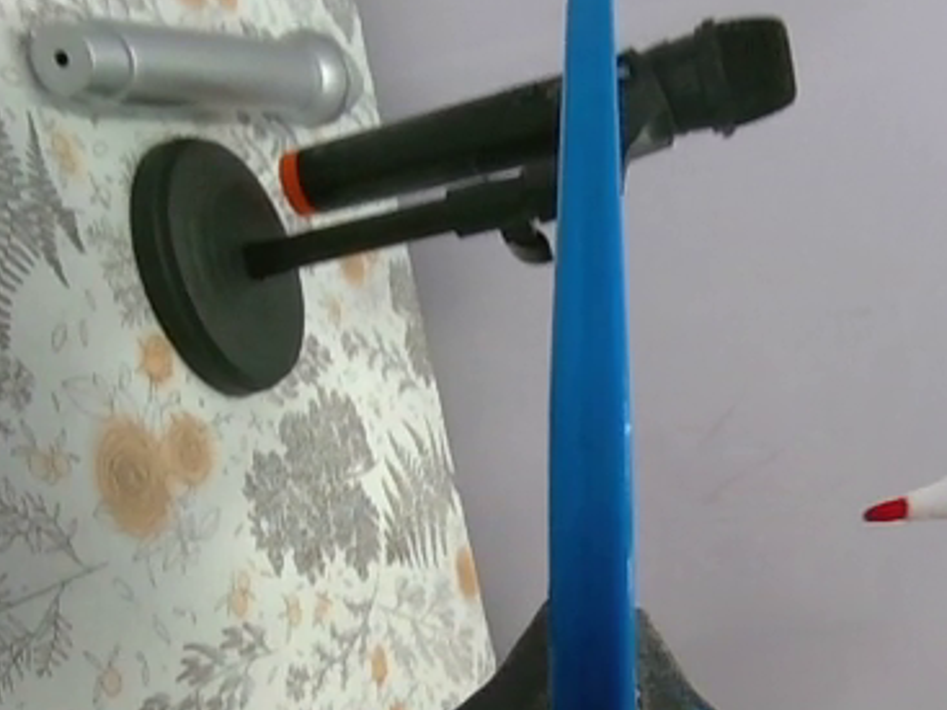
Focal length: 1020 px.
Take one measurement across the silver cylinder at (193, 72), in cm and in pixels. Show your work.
Real size: about 3.0 cm
Opposite edges: (192, 106), (196, 32)
Apparent size = sqrt((196 - 192)^2 + (106 - 32)^2) = 74 px
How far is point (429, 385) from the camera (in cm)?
72.4
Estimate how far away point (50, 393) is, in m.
0.34
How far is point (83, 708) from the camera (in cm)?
33.0
